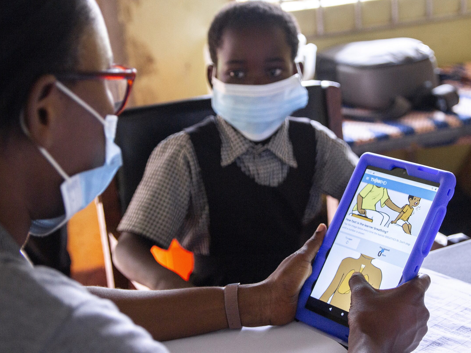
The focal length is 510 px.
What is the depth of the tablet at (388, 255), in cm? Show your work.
Endpoints: (413, 162), (337, 336)
Real span: about 27.5 cm
Apparent span = sqrt((413 - 337)^2 + (336 - 162)^2) = 190 px
Distance = focal length * real span / apparent span = 510 * 27.5 / 190 = 73.8 cm
